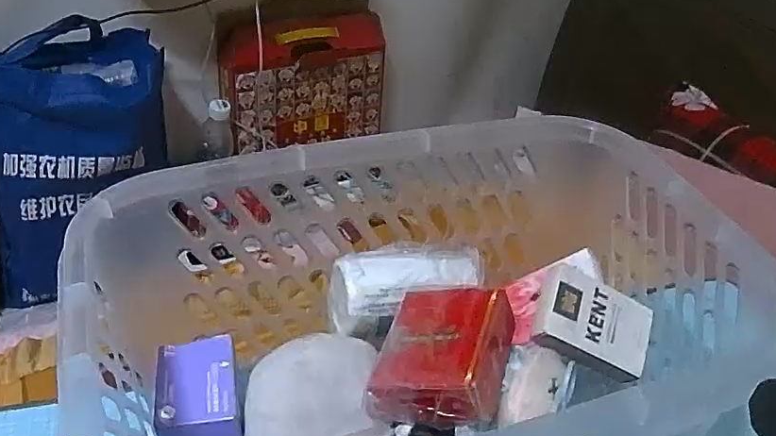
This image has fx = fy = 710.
direction to move the red patterned carton at column 304, row 79 to reach the blue bag at column 72, row 157, left or right: left
the purple box at column 197, row 392 is the destination; in depth from the camera, the red patterned carton at column 304, row 79 goes closer
Since the purple box at column 197, row 392 won't move, the blue bag at column 72, row 157 must go to the right in the image to meet it.
If the purple box at column 197, row 392 were picked up and set down at the red box at column 439, row 353, it would have traveled across the image to the right.
